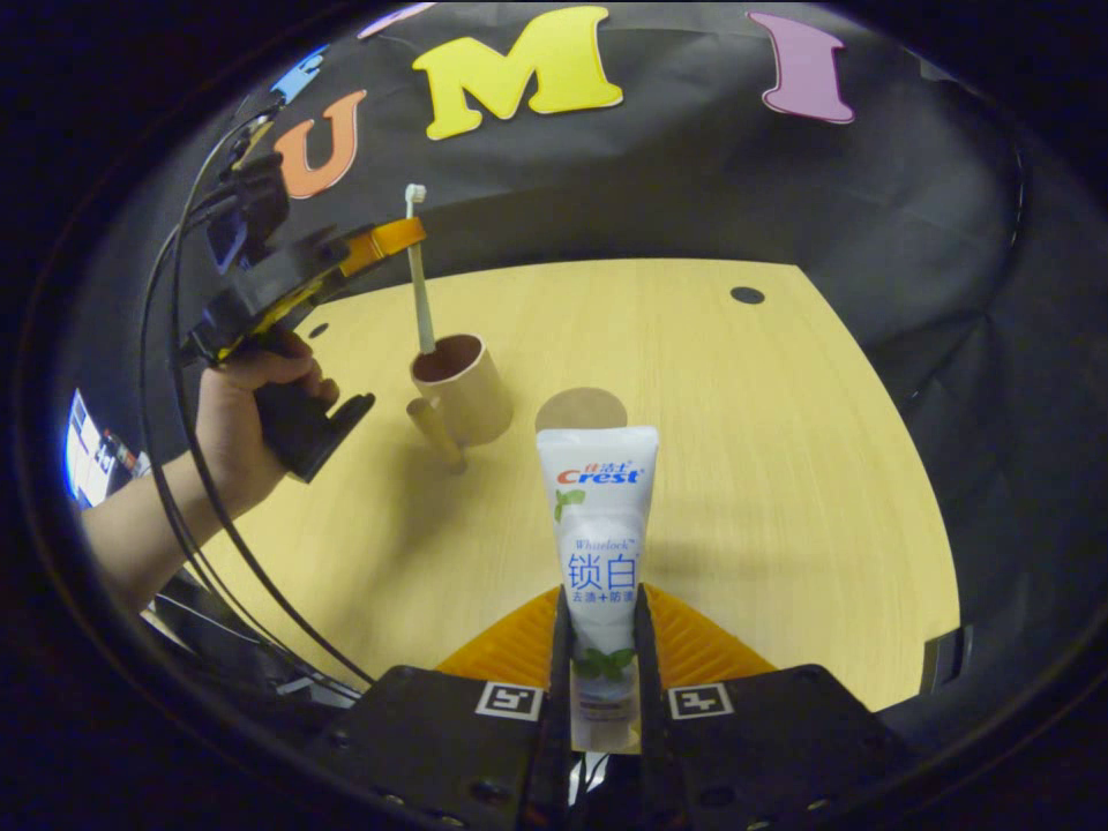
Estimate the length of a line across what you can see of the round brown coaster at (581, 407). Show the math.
Physical size ≈ 8.9 cm
Endpoints: (538, 410), (625, 406)
Apparent size = sqrt((625 - 538)^2 + (410 - 406)^2) = 87 px
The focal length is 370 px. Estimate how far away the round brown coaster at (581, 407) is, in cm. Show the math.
Distance from the camera = focal length * physical size / apparent size = 370 * 8.9 / 87 = 37.9 cm
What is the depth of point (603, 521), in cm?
12.8
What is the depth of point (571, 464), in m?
0.136
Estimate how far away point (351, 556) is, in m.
0.271
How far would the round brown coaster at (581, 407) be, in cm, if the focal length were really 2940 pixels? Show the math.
Distance from the camera = focal length * physical size / apparent size = 2940 * 8.9 / 87 = 300.8 cm
